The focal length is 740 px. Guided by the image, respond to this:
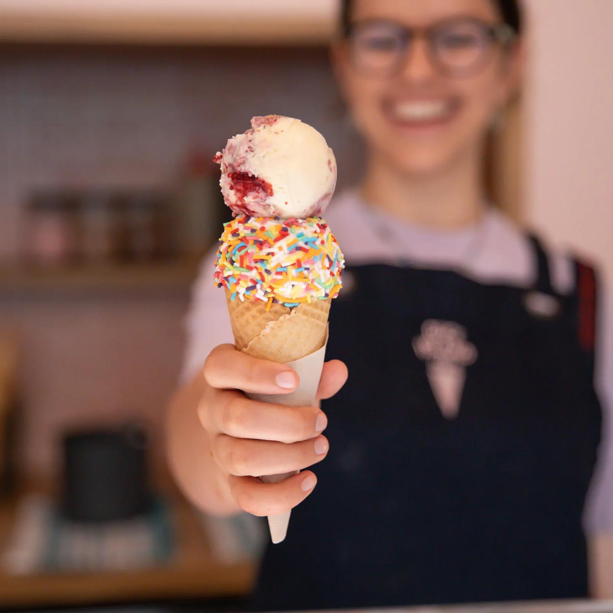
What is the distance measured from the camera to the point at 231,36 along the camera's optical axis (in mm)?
1284

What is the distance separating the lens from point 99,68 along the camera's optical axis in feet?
4.94

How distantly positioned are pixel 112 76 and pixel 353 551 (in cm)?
113

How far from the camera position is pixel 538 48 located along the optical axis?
1.29 metres

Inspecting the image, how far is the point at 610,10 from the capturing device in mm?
1278

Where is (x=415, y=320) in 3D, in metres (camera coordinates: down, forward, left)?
(0.01, 0.67, -0.10)

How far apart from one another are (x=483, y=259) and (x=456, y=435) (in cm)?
28

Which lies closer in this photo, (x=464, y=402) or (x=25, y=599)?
(x=464, y=402)

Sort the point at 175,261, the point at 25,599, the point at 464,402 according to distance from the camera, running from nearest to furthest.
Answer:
the point at 464,402 < the point at 25,599 < the point at 175,261

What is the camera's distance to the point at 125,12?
1245mm

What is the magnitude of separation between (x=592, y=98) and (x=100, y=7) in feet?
2.82

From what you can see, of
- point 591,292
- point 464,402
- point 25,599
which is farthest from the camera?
point 25,599

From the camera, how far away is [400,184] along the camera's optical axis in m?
0.89

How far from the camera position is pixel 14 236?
4.99 feet

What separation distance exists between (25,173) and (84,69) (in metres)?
0.24

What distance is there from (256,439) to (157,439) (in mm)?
1233

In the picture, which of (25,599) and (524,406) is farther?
(25,599)

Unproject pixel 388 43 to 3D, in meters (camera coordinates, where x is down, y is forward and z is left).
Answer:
(-0.24, 0.68, -0.07)

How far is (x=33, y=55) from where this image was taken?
4.84ft

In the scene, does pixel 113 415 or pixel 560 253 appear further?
pixel 113 415

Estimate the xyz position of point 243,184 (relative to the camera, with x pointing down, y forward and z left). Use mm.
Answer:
(-65, 394, 34)

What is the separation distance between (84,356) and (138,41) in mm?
663

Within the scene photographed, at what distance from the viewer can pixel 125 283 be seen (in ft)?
4.51
